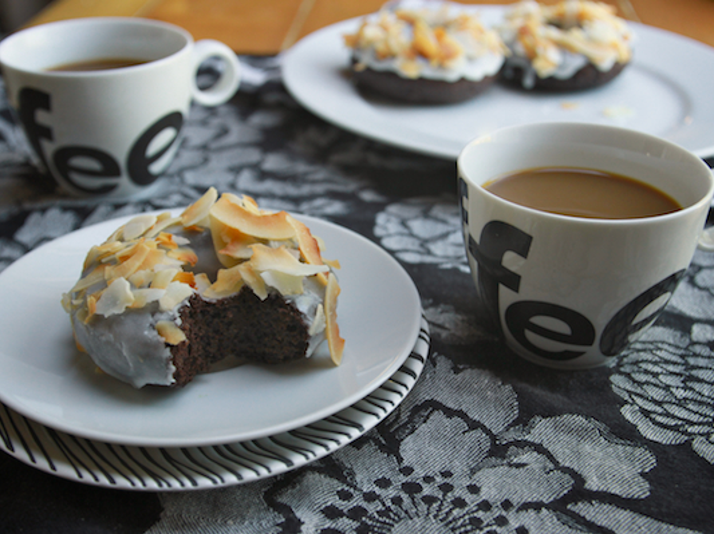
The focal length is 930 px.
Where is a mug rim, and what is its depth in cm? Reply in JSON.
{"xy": [583, 218], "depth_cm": 28.7}
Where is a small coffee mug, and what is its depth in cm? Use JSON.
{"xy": [587, 257], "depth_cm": 29.1}
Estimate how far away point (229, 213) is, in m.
0.312
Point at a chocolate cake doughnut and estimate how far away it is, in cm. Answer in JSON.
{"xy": [204, 293], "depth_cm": 29.8}
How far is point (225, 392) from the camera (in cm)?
28.9
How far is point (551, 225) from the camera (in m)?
0.290
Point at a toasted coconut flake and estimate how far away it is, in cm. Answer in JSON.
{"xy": [332, 320], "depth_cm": 30.0}
